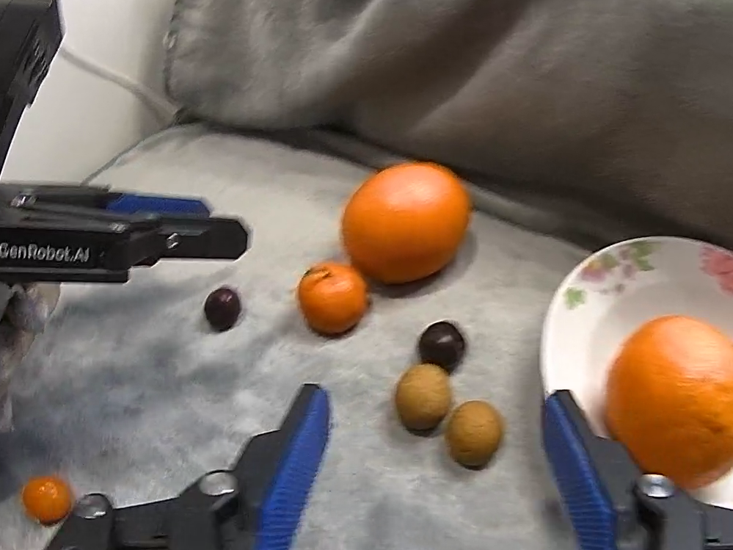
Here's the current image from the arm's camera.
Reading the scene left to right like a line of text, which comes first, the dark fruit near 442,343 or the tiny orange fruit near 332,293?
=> the tiny orange fruit
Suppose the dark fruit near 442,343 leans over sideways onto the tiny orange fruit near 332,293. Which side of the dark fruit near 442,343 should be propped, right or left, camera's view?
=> left
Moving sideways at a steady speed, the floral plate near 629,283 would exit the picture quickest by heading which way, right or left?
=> right
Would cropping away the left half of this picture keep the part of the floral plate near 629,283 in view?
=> yes
